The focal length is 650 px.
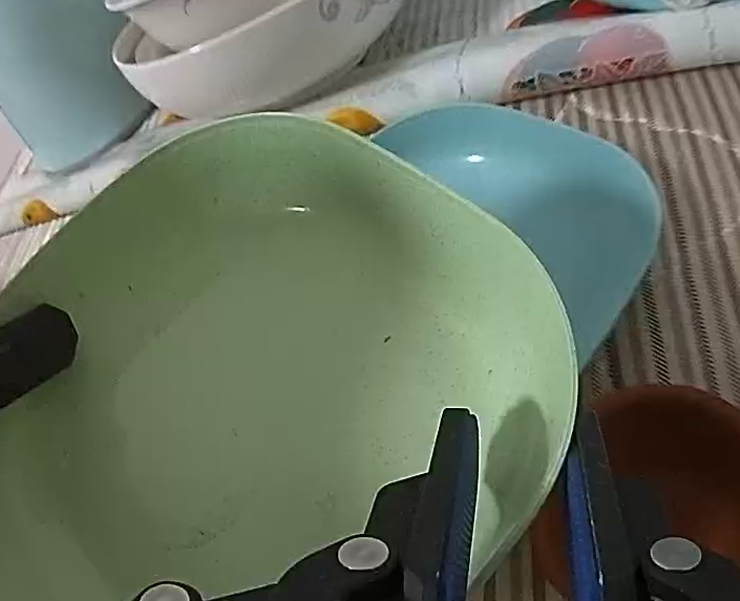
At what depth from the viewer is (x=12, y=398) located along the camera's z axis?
15.2cm

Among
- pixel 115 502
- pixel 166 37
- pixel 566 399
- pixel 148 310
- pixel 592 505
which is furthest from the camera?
pixel 166 37

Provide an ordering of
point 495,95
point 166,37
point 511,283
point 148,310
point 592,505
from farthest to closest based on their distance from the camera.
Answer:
point 166,37 → point 495,95 → point 148,310 → point 511,283 → point 592,505

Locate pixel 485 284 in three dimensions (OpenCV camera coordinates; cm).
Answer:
(2.6, -0.3, 14.2)

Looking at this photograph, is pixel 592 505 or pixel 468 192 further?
pixel 468 192

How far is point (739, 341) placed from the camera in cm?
19.6

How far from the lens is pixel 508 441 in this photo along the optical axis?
130 millimetres

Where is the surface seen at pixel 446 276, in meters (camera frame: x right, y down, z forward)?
(0.018, -0.006, 0.153)

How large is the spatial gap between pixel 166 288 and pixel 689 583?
0.513ft

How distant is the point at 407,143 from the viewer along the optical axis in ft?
0.926

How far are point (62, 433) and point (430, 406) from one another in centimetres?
10.6

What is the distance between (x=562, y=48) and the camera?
0.277 m

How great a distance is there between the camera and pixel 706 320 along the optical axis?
20.5cm

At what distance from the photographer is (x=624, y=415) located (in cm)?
17.5

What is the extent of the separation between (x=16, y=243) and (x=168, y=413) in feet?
1.126

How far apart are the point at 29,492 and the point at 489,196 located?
20.7cm

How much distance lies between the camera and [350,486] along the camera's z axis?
15.0 centimetres

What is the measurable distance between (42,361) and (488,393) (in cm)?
11.9

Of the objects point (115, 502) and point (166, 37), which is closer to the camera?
point (115, 502)

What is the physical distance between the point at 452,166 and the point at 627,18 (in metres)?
0.114

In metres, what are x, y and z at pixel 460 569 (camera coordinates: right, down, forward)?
(0.011, 0.037, 0.082)

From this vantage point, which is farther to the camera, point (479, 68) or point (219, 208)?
point (479, 68)

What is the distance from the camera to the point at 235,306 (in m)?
0.179
